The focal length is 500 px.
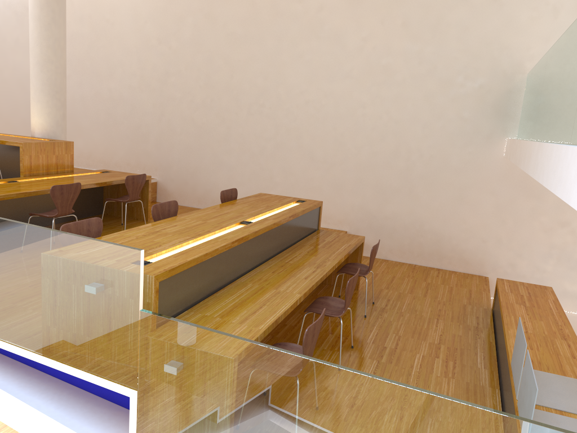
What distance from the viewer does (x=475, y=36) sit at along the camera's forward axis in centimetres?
608

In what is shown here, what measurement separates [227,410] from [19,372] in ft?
5.50

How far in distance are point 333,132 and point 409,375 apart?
3947 millimetres

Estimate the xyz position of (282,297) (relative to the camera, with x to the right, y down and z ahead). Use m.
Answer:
(-0.04, 0.55, 3.37)

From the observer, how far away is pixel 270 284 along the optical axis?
362 centimetres

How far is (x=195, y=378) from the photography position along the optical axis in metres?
2.47

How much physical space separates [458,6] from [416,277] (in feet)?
11.0

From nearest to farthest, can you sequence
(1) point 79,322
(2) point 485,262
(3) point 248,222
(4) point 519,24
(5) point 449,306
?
(1) point 79,322
(3) point 248,222
(5) point 449,306
(4) point 519,24
(2) point 485,262

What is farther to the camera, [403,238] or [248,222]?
[403,238]

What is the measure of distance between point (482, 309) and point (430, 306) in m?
0.56

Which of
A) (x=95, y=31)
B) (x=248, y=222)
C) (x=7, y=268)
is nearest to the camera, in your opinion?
(x=7, y=268)

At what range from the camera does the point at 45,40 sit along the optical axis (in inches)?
245

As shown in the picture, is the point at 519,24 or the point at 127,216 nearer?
the point at 519,24

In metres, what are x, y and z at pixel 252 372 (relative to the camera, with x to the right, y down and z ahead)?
(-0.17, 0.73, 2.32)

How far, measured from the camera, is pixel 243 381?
2.35 metres

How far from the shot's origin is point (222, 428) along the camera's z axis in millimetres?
2447

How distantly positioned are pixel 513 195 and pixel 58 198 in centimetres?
518

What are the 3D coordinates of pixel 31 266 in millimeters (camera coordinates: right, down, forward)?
(-1473, 289, 2862)

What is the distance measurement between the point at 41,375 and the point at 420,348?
9.40 ft

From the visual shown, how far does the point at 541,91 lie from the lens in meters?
4.34

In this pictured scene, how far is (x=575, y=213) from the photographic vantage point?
6001 millimetres

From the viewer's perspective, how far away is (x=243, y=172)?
743cm
